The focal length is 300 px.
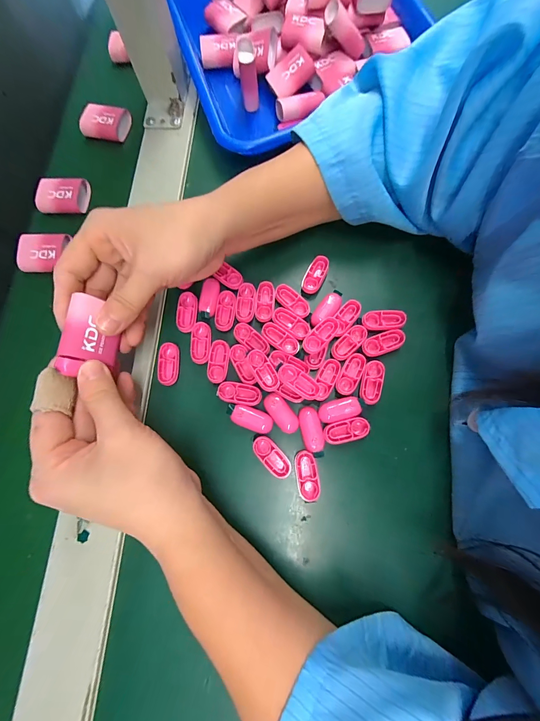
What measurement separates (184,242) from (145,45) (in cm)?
22.7

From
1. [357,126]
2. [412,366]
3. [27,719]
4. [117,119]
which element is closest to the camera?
[357,126]

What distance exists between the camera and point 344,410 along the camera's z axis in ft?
0.747

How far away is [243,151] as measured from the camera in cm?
27.4

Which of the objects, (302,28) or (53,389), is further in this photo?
(302,28)

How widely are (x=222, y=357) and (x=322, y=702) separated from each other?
0.657 feet

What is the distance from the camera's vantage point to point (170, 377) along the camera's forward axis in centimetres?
23.6

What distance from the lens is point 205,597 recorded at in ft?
0.497

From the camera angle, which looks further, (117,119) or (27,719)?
(27,719)

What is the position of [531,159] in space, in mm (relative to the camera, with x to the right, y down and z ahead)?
(138, -106, 158)

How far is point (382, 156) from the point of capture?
0.220 metres

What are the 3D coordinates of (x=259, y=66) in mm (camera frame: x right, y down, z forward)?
(-10, -294, 299)

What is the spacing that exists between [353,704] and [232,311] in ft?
0.782

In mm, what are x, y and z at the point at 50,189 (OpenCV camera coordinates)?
(-210, -163, 285)

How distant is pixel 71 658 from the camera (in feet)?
1.432

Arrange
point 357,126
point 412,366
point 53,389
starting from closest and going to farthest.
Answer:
point 53,389
point 357,126
point 412,366

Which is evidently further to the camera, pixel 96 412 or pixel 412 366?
pixel 412 366

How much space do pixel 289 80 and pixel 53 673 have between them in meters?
0.780

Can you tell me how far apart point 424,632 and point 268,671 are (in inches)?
4.40

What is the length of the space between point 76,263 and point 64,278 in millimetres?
12

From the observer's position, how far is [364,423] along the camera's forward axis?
0.227m

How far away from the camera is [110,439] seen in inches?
6.37

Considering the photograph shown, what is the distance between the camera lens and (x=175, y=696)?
26.2 cm
